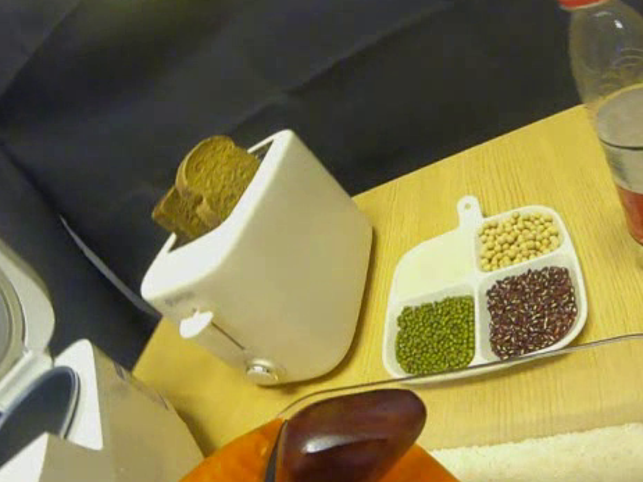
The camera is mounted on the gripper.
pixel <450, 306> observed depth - 14 inches
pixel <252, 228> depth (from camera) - 13 inches
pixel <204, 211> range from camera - 14 inches
